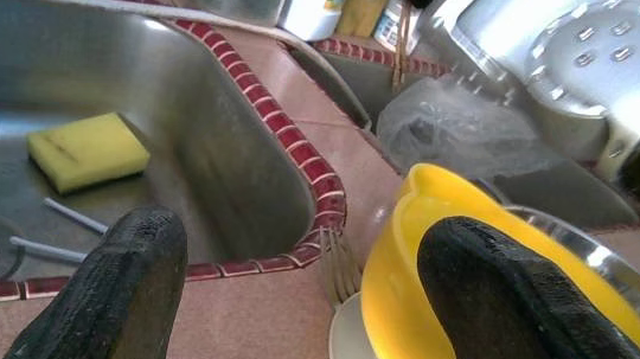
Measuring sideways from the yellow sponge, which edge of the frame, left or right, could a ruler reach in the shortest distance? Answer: Left
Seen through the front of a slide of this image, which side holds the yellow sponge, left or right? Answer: Left
